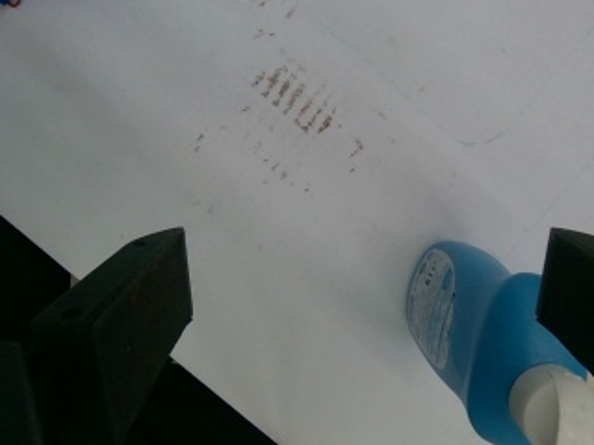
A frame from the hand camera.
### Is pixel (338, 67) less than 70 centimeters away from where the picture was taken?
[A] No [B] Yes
B

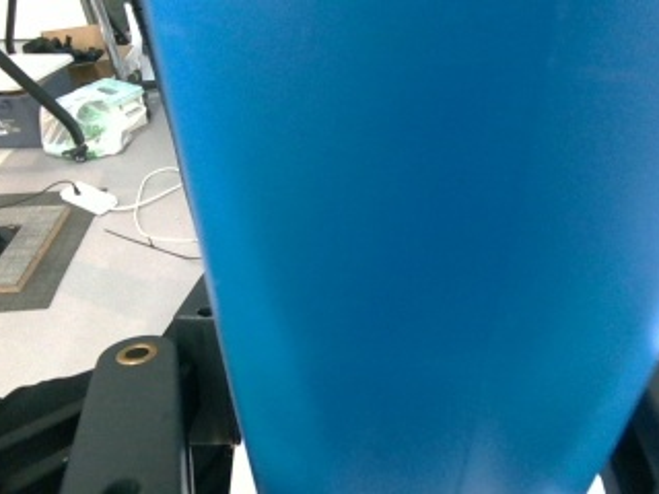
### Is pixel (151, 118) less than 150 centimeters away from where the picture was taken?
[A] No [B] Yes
A

